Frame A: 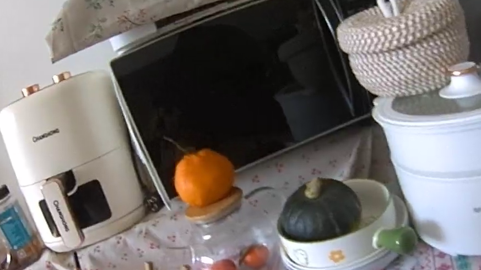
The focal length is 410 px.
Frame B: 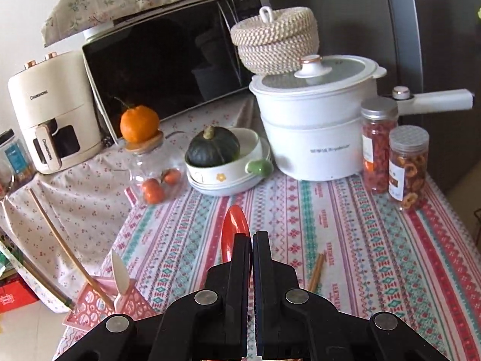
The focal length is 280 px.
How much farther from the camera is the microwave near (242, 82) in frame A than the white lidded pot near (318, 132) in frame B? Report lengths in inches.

7.4

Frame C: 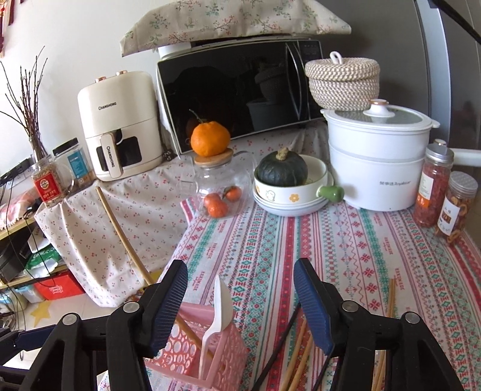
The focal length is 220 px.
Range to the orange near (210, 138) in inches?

16.8

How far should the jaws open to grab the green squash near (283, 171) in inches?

4.0

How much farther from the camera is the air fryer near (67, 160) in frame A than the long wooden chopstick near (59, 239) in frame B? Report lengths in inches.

13.3

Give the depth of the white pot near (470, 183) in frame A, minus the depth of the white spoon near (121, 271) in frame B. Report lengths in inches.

5.9

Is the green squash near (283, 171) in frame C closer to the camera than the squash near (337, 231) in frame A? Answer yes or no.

yes

